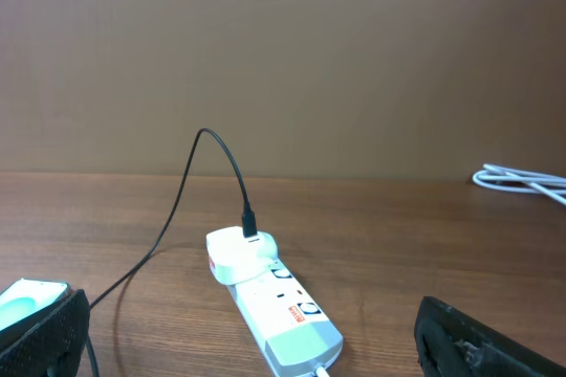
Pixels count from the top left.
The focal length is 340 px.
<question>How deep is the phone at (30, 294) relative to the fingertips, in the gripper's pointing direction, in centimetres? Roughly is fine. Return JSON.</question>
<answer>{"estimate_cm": 21}</answer>
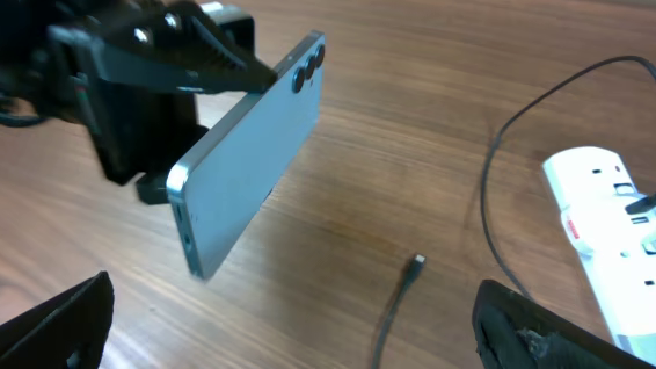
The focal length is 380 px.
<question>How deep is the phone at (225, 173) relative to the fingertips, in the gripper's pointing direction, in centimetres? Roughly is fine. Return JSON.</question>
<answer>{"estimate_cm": 7}</answer>
